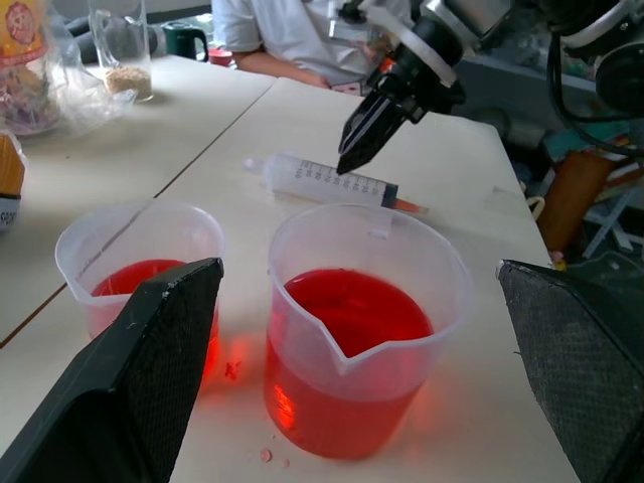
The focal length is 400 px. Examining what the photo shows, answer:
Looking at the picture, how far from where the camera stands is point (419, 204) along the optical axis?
0.430 m

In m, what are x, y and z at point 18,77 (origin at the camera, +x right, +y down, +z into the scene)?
(-0.286, -0.156, 0.368)

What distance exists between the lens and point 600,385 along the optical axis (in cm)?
6.3

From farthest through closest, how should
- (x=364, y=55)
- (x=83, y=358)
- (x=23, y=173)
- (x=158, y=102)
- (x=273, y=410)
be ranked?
(x=364, y=55) → (x=158, y=102) → (x=23, y=173) → (x=273, y=410) → (x=83, y=358)

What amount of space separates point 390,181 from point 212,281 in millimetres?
388

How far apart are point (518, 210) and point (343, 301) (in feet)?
1.049

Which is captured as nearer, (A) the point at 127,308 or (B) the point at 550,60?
(A) the point at 127,308

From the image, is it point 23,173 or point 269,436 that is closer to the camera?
point 269,436

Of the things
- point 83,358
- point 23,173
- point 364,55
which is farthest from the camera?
point 364,55

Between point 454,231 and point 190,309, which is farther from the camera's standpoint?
point 454,231

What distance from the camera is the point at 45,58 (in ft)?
1.267

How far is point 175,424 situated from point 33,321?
0.776 feet

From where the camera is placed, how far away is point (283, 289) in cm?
15.9

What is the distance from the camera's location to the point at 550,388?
0.076m

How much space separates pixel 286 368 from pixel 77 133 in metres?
0.395

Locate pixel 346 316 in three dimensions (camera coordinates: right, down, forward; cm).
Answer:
(1.3, 4.1, 22.8)

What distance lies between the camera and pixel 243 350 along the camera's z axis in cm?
25.6

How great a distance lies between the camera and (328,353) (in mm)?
159

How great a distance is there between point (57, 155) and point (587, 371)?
46.3 centimetres

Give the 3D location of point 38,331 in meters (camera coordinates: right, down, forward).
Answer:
(-0.177, 0.054, 0.244)

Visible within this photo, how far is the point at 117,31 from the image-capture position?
0.488 m

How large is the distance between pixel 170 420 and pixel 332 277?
0.541 feet

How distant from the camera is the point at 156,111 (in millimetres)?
503
